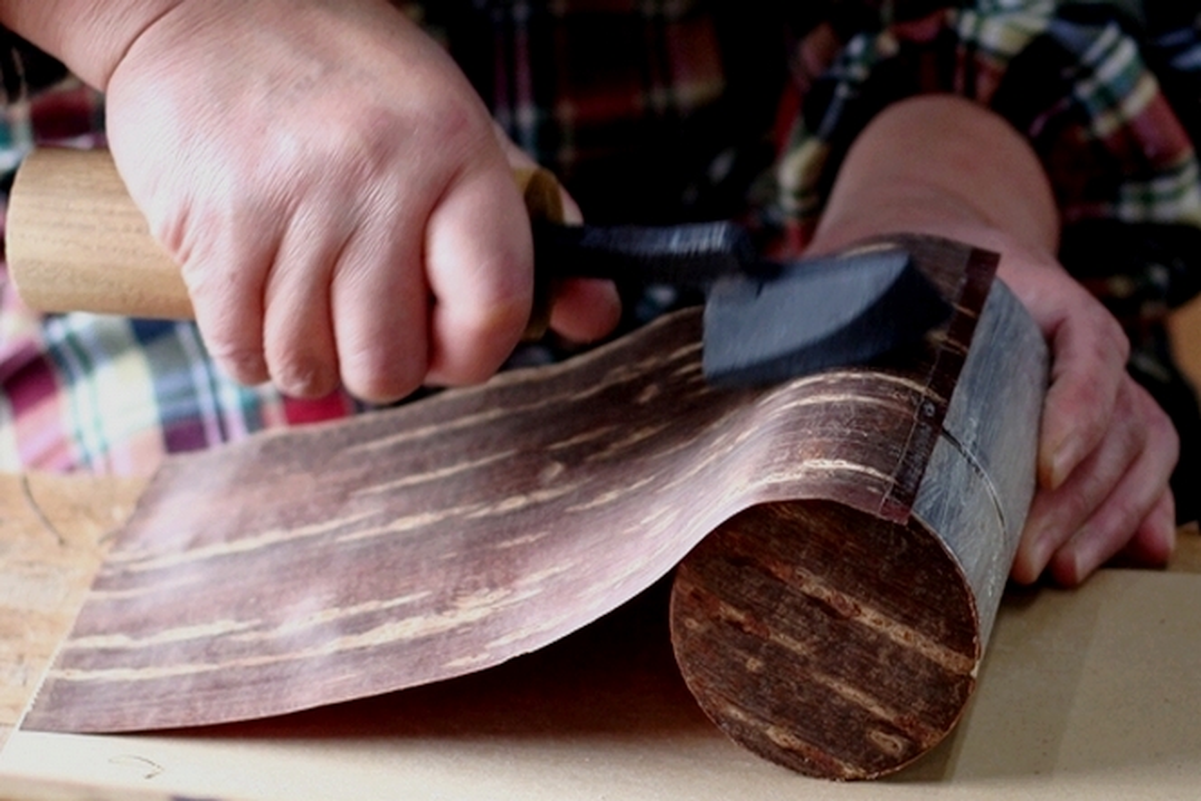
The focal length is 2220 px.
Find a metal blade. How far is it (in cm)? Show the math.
Location: (816, 317)
Edges: (704, 342), (937, 290)
Span in the image = √((937 - 704)² + (342 - 290)²) = 239 px
Physical span ≈ 6.0 cm
Distance = focal length · physical span / span in the image = 2220 · 6.0 / 239 = 55.7 cm
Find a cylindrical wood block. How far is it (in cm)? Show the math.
Location: (870, 584)
Edges: (744, 744), (1044, 349)
Span in the image = √((1044 - 744)² + (744 - 349)²) = 496 px
Physical span ≈ 12.0 cm
Distance = focal length · physical span / span in the image = 2220 · 12.0 / 496 = 53.7 cm
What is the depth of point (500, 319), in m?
0.584
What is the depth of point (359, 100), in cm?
57.8
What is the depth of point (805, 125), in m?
0.781
